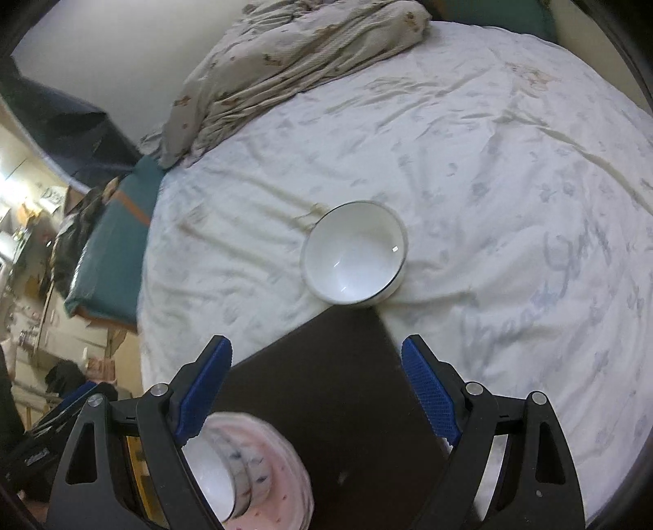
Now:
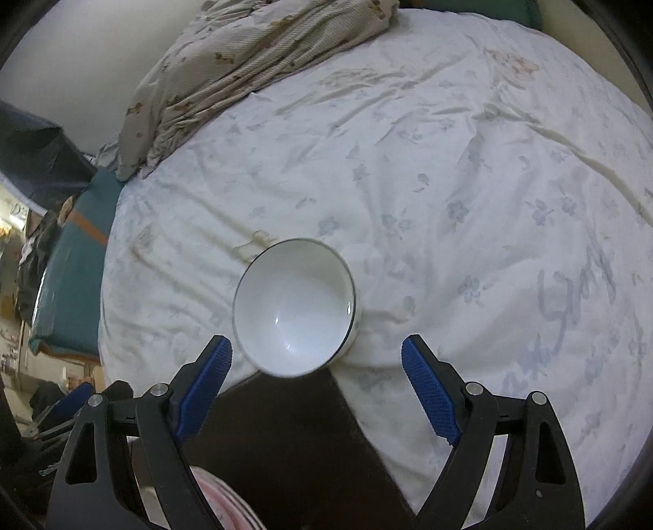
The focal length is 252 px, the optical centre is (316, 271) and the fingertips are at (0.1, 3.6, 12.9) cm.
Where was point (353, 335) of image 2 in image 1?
[400, 277]
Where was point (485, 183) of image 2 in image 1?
[502, 170]
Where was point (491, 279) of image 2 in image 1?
[507, 239]
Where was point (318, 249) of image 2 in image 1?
[376, 209]
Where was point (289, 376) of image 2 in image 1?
[355, 306]
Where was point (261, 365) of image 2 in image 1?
[333, 298]
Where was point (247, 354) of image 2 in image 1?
[317, 292]
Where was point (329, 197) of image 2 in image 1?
[379, 178]
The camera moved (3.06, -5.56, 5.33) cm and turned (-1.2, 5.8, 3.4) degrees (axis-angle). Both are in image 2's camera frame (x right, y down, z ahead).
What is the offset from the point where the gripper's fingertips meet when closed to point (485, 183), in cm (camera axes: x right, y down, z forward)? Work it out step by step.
Same point in image 1: (502, 170)
Lens distortion: too large to triangulate
Estimated depth ≈ 19.7 cm
Right of the camera ≈ 16.7 cm
Down from the camera ≈ -8.8 cm
From the fingertips = (right, down, depth) - fingertips = (16.7, -8.8, 19.7) - (0.1, 3.6, 12.9) = (16.6, -12.4, 6.8) cm
Is that point where the fingertips would close? no
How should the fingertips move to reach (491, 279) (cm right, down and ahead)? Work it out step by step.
Same point in image 1: (507, 239)
Lens distortion: too large to triangulate
Estimated depth ≈ 17.0 cm
Right of the camera ≈ 14.3 cm
Down from the camera ≈ 0.6 cm
From the fingertips = (right, down, depth) - fingertips = (14.3, 0.6, 17.0) - (0.1, 3.6, 12.9) = (14.2, -3.0, 4.1) cm
Is that point where the fingertips would close? no
